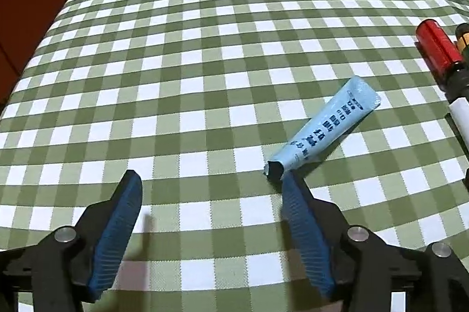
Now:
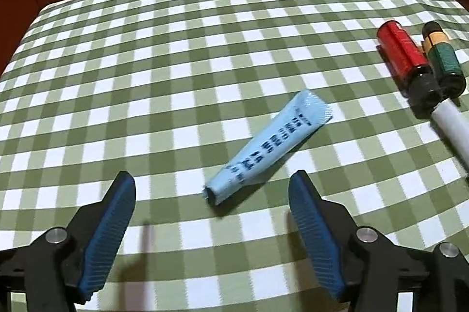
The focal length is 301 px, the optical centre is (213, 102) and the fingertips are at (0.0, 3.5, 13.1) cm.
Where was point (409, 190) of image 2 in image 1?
[449, 175]
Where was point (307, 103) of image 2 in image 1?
[359, 89]
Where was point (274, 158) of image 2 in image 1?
[333, 137]
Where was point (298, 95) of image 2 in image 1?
[350, 81]
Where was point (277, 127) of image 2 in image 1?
[335, 108]
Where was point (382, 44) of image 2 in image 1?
[421, 41]
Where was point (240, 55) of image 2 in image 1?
[289, 42]
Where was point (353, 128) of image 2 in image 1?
[399, 115]
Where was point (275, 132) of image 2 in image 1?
[333, 112]
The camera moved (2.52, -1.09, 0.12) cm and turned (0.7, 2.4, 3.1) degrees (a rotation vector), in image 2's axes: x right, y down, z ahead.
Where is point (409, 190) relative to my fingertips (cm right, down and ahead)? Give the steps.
Match in image 1: (449, 175)
Lens distortion: large, but it has little effect on this depth
With the camera's turn undone = (449, 175) rotated by (-0.7, -2.4, -3.1) degrees = (433, 164)
Shift in y = 164 - 190 = -26 px
Pixels from centre = 164 - 102 = 62 px
Depth = (focal length × move down - pixels from centre × move ahead) / shift = (301 × (-1.09) - 62 × 0.12) / (-26) = (-328.09 - 7.44) / (-26) = -335.53 / (-26) = 12.9 cm
Right of the camera ≈ 10.3 cm
Down from the camera ≈ 4.6 cm
Offset = (right, down, depth) - fingertips = (10.3, 4.6, 12.9) - (0.0, 3.5, 13.1) = (10.3, 1.1, -0.2) cm
Would closing now pinch that exact spot? no
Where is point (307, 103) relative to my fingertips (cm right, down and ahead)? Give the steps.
Match in image 1: (359, 89)
Lens distortion: too large to triangulate
Depth by eye ≈ 16.6 cm
Right of the camera ≈ 5.4 cm
Down from the camera ≈ 0.0 cm
Offset = (right, down, depth) - fingertips = (5.4, 0.0, 16.6) - (0.0, 3.5, 13.1) = (5.4, -3.5, 3.5) cm
Would closing now pinch that exact spot? no
